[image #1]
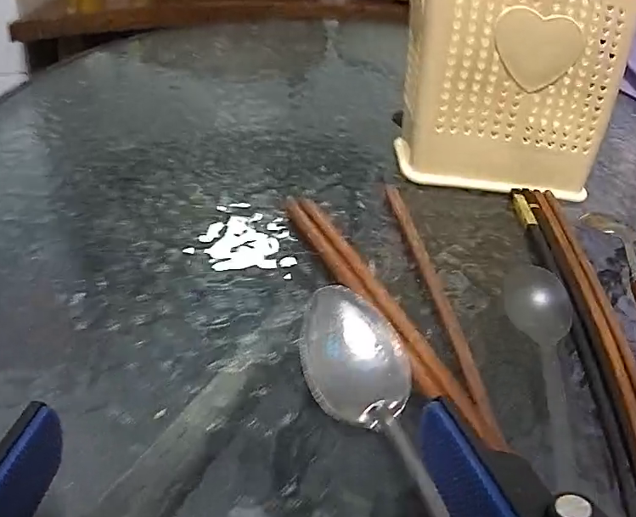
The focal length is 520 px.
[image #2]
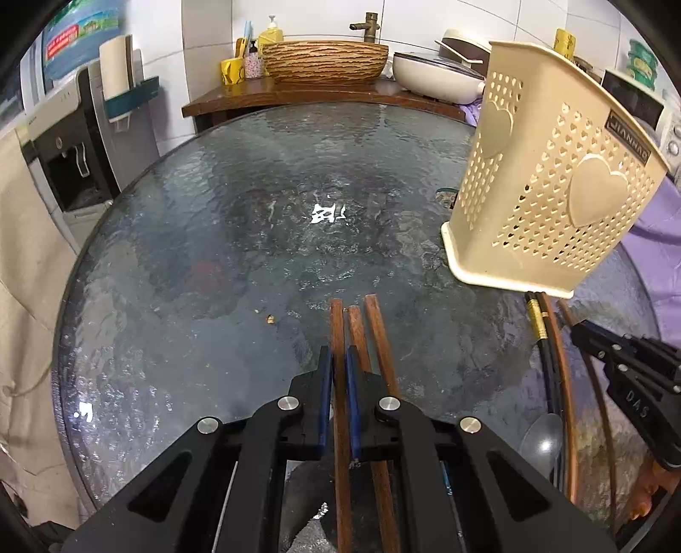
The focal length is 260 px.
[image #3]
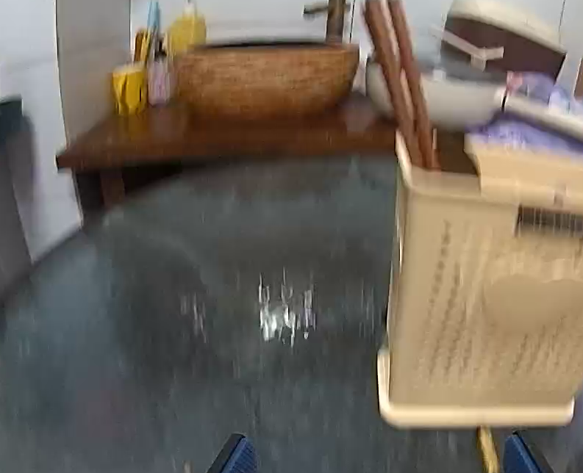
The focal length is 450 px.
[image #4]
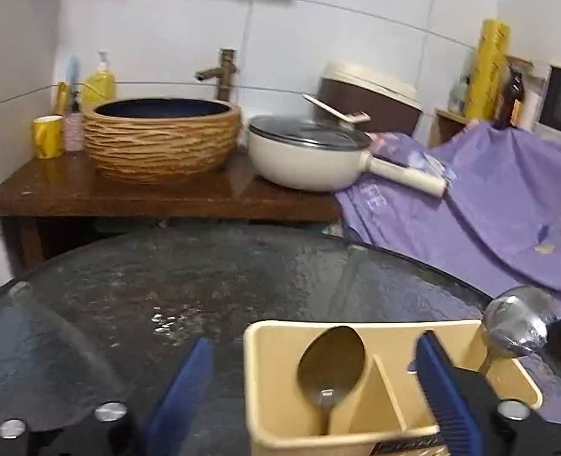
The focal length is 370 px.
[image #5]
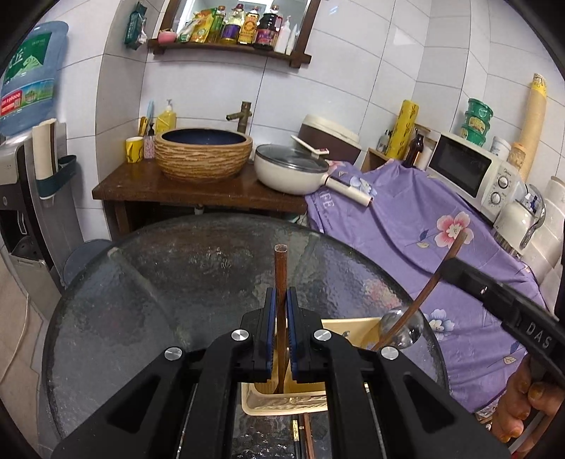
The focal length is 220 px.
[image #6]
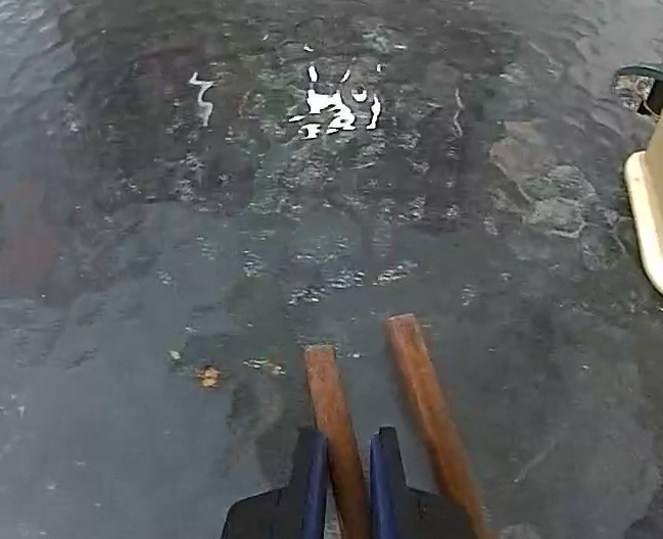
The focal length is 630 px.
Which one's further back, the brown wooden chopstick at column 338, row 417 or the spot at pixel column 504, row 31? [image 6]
the spot at pixel column 504, row 31
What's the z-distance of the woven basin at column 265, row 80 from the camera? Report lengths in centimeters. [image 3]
76.8 centimetres
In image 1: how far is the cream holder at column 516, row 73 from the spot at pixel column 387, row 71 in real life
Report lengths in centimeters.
25.9 centimetres
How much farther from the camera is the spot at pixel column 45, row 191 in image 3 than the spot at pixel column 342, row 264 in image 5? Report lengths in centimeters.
36.6 centimetres
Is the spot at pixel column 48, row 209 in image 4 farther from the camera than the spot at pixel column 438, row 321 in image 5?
yes
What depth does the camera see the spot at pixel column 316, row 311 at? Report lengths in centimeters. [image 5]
39.0 centimetres
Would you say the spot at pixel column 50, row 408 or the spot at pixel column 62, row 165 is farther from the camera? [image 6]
the spot at pixel column 62, row 165
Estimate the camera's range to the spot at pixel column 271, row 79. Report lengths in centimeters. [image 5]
83.6 centimetres
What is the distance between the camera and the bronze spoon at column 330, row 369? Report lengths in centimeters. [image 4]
18.6 centimetres
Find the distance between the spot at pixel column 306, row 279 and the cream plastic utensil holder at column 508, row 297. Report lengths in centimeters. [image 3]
21.8 centimetres
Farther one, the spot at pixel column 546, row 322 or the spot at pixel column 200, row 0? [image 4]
the spot at pixel column 200, row 0
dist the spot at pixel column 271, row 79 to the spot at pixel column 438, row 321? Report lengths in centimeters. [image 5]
120.2 centimetres
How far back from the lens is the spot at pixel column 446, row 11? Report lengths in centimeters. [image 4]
104.6 centimetres
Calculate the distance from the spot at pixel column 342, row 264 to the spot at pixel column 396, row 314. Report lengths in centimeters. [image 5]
33.7 centimetres
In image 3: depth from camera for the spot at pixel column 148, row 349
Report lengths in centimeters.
32.1 centimetres
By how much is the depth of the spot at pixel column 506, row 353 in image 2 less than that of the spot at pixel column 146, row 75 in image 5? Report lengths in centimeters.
52.5 centimetres
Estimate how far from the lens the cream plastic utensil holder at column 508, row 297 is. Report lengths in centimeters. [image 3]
19.5 centimetres
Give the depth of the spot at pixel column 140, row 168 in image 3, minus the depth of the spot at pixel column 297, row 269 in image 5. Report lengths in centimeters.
39.8 centimetres
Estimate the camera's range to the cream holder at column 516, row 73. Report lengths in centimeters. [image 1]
27.2 centimetres
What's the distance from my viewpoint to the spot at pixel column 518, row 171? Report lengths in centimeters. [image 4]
80.8 centimetres
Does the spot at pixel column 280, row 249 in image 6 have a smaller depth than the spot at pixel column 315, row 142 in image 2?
yes
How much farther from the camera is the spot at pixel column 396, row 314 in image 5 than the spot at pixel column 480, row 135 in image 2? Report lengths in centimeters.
6.0 centimetres
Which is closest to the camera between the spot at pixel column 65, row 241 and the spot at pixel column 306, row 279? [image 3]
the spot at pixel column 306, row 279
